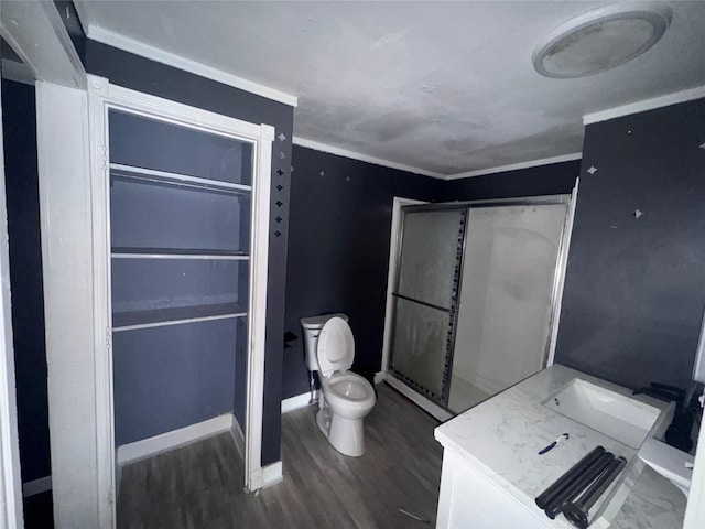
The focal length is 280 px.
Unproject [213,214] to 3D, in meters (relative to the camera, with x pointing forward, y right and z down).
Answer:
(1.91, -0.96, -0.35)

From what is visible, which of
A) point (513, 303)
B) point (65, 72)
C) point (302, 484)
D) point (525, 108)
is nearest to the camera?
point (65, 72)

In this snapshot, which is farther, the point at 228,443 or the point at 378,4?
the point at 228,443

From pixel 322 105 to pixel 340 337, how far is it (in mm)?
1761

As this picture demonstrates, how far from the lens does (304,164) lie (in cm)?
237

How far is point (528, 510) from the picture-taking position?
79cm

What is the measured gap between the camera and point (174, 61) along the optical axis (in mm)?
1264

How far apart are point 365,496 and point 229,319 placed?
1495 mm

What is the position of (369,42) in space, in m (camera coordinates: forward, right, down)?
(1.07, 0.07, -0.86)

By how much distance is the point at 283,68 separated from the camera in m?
1.29

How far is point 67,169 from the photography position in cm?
109

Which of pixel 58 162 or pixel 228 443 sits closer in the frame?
pixel 58 162

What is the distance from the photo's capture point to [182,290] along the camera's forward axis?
6.09 feet

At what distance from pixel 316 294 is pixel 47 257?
5.70 ft

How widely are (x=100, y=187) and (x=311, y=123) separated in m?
1.28

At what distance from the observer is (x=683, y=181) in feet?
4.21

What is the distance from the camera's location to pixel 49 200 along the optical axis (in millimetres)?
1075

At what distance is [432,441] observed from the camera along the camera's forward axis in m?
2.24

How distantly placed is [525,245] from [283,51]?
2466 millimetres

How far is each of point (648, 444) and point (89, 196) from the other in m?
2.18

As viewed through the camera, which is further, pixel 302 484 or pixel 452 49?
pixel 302 484

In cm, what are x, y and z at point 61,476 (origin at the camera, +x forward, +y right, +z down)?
(118, -124, 90)

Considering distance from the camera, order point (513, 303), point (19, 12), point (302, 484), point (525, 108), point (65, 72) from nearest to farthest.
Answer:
point (19, 12), point (65, 72), point (525, 108), point (302, 484), point (513, 303)
